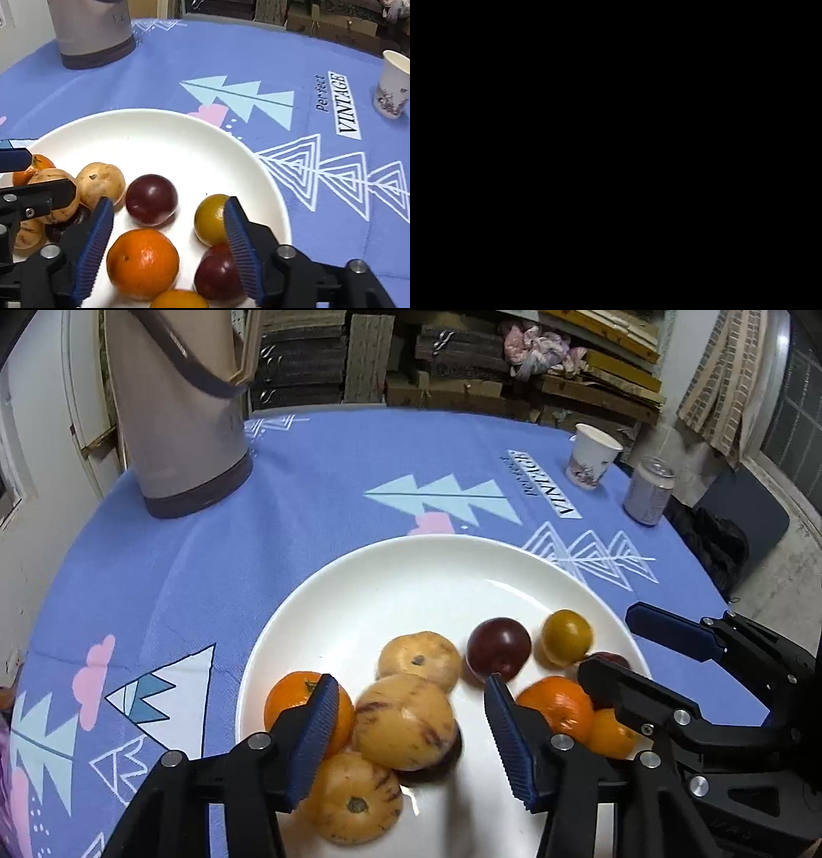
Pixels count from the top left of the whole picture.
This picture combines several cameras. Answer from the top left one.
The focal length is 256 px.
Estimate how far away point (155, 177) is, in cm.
18.5
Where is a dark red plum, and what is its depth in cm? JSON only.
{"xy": [151, 198], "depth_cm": 17.3}
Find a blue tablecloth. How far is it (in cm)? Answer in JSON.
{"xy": [213, 62], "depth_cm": 40.3}
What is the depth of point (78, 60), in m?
0.436
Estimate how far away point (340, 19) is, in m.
0.897
